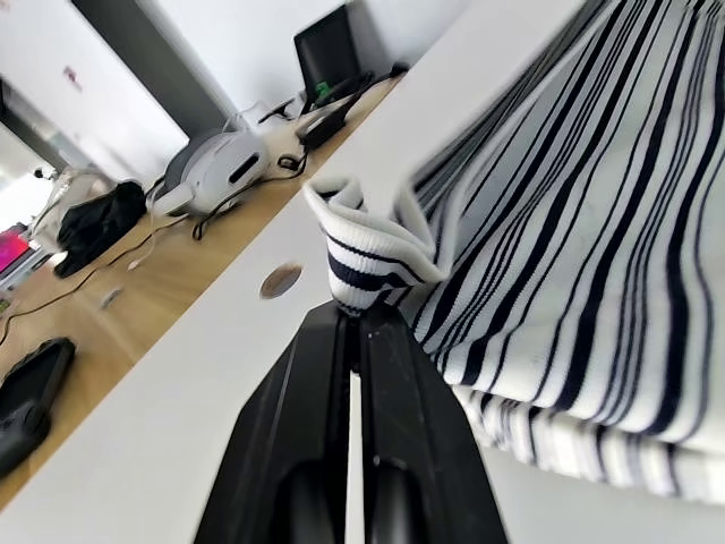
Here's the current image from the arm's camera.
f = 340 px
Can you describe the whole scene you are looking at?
My black gripper is pinching the corner of a striped piece of fabric lying on a white surface. Beyond that surface is a wood-coloured one holding a white headset, cables and several dark items. The view is tilted, with pale walls in the background.
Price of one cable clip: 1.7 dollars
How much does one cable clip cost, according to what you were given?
One cable clip costs 1.7 dollars.
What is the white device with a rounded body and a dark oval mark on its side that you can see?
It looks like a virtual reality headset.
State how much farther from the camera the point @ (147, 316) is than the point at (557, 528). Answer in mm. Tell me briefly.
by 329 mm
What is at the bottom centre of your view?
The black jaws of my gripper.
